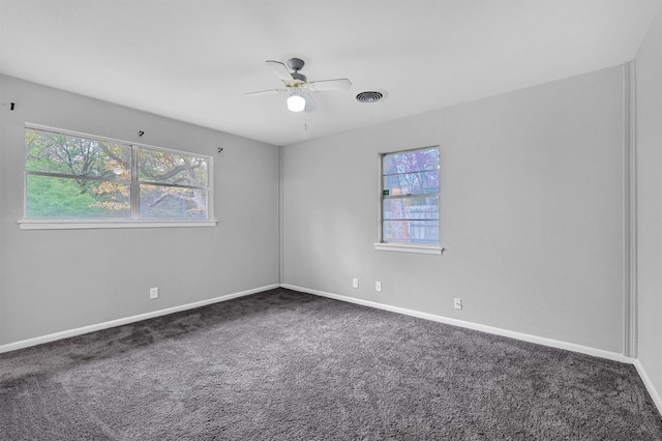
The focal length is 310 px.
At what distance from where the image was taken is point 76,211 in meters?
3.16

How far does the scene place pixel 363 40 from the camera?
2.20m

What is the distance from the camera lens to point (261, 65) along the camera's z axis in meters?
2.53

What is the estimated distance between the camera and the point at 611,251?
2547 mm

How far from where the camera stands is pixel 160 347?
9.36ft

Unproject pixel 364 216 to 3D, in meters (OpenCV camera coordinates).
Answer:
(0.46, -0.05, 4.22)

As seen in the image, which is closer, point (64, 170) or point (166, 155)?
point (64, 170)

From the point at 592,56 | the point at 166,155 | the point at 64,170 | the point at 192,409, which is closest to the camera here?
the point at 192,409

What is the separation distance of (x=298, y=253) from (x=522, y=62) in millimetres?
3761

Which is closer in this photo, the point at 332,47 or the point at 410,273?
the point at 332,47

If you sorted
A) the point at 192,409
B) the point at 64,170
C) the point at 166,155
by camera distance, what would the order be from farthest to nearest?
the point at 166,155, the point at 64,170, the point at 192,409

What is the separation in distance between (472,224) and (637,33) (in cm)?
187

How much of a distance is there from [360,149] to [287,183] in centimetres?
153

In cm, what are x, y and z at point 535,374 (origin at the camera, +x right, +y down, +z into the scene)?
(155, 117, 232)

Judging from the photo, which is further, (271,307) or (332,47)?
(271,307)

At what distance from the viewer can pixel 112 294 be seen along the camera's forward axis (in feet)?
11.0

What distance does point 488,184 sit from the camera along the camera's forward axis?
10.4 feet

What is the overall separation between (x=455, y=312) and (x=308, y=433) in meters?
2.28

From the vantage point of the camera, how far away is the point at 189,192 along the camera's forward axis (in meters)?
4.14

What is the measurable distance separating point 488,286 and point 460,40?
2.31 m

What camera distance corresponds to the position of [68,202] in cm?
311

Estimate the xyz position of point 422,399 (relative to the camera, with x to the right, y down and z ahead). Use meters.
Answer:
(0.60, 1.18, 2.01)

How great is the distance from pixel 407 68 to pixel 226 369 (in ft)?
9.48
